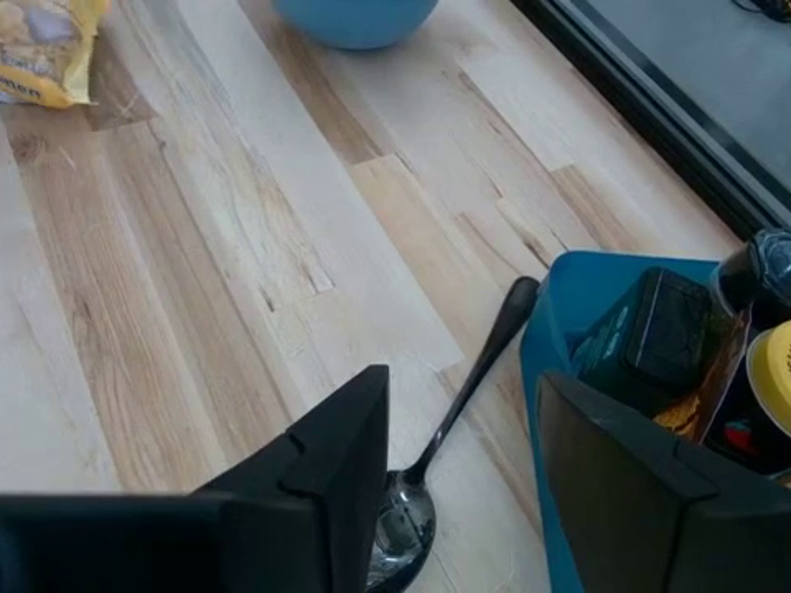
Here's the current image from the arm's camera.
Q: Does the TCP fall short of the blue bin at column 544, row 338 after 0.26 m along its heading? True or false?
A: false
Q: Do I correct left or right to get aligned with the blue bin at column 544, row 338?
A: right
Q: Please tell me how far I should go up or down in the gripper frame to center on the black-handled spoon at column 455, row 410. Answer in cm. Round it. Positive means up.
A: -9
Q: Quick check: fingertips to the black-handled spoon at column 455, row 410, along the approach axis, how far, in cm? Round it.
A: 14
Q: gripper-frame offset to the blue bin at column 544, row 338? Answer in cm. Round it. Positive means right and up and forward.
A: (5, -5, 13)
